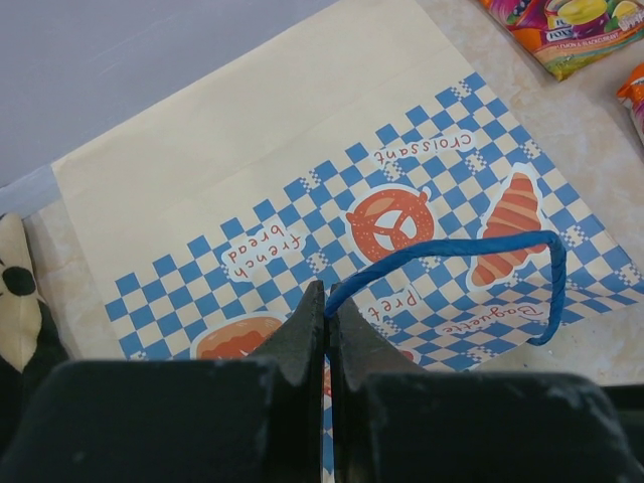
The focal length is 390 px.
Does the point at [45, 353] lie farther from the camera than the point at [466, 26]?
No
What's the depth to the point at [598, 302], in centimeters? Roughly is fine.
36
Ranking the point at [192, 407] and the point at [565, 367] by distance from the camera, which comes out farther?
point at [565, 367]
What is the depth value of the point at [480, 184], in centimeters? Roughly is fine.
39
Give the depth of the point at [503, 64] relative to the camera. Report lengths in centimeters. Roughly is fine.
43
